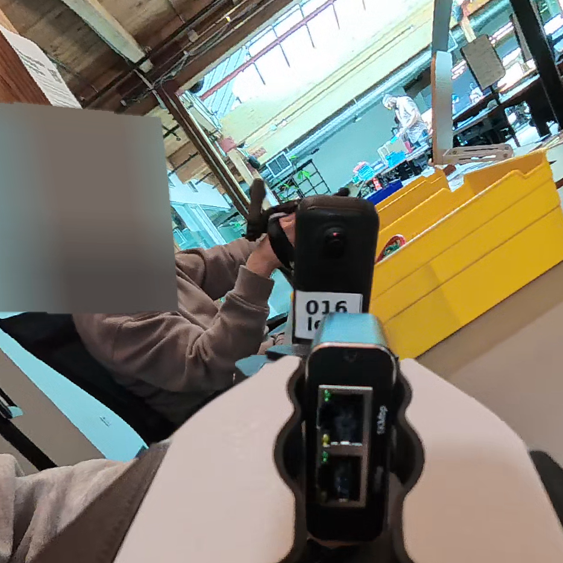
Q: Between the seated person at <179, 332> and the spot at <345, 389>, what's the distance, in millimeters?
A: approx 975 millimetres
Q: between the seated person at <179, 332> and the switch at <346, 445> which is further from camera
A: The seated person lies farther out.
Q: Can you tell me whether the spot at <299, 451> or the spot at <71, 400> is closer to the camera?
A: The spot at <299, 451>, by the look of it.
